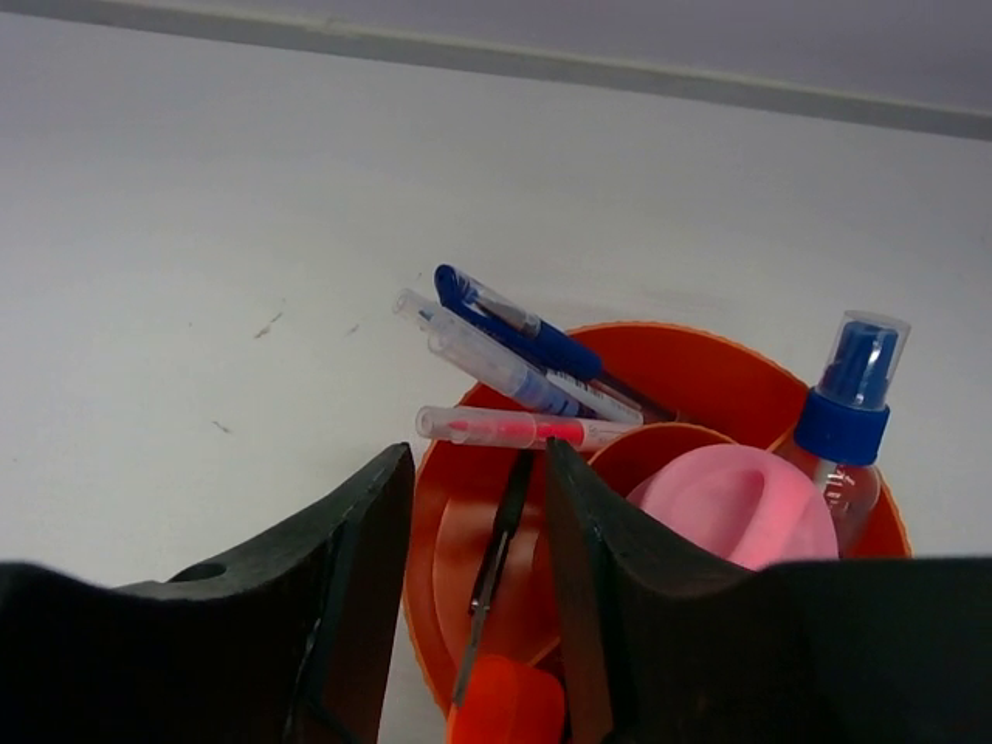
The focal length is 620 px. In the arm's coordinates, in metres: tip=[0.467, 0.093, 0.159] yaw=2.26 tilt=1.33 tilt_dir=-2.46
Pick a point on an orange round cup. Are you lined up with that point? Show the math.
Orange round cup: pixel (721, 383)
Going straight down, the gripper lands at: (483, 553)
Gap right in the image ≈ 0.089 m
Gap up in the image ≈ 0.048 m
Image right, in the arm's axes = (cos(yaw), sin(yaw)) = (cos(2.26), sin(2.26)) = (-0.636, 0.772)
Image up, in the arm's axes = (-sin(yaw), cos(yaw)) = (-0.772, -0.636)
Move = gap right × image right + gap up × image up = 0.089 × (-0.636, 0.772) + 0.048 × (-0.772, -0.636) = (-0.094, 0.038) m
Goal = tip + move = (0.467, 0.093) + (-0.094, 0.038) = (0.373, 0.131) m
Length of the move = √((-0.094)² + 0.038²) = 0.101 m
Lined up (within 0.02 m)? 0.101 ≥ 0.02, so no
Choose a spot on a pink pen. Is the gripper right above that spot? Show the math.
Pink pen: pixel (462, 425)
Going straight down, the gripper lands at: (483, 553)
Gap right in the image ≈ -0.004 m
Gap up in the image ≈ 0.014 m
Image right, in the arm's axes = (cos(yaw), sin(yaw)) = (cos(2.26), sin(2.26)) = (-0.636, 0.772)
Image up, in the arm's axes = (-sin(yaw), cos(yaw)) = (-0.772, -0.636)
Move = gap right × image right + gap up × image up = -0.004 × (-0.636, 0.772) + 0.014 × (-0.772, -0.636) = (-0.008, -0.012) m
Goal = tip + move = (0.467, 0.093) + (-0.008, -0.012) = (0.459, 0.081) m
Length of the move = √((-0.008)² + (-0.012)²) = 0.014 m
Lined up (within 0.02 m)? 0.014 < 0.02, so yes
